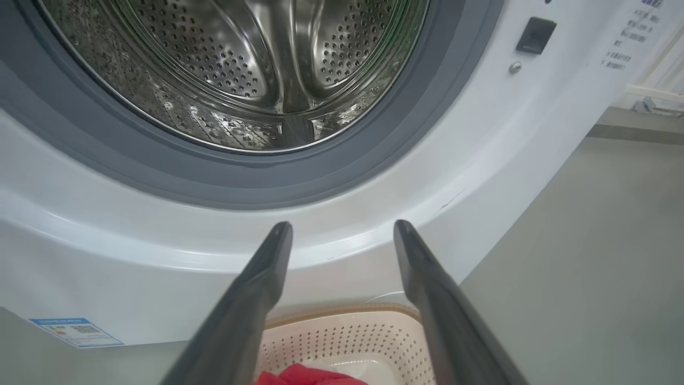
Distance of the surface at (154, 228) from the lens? The camera is 0.259 meters from the surface at (154, 228).
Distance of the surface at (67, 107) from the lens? The camera is 0.181 meters from the surface at (67, 107).
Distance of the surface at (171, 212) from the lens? The camera is 0.251 meters from the surface at (171, 212).
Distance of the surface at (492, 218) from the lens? The camera is 0.281 meters from the surface at (492, 218).
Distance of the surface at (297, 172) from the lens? The camera is 0.252 meters from the surface at (297, 172).
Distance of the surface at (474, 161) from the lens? The camera is 0.243 meters from the surface at (474, 161).
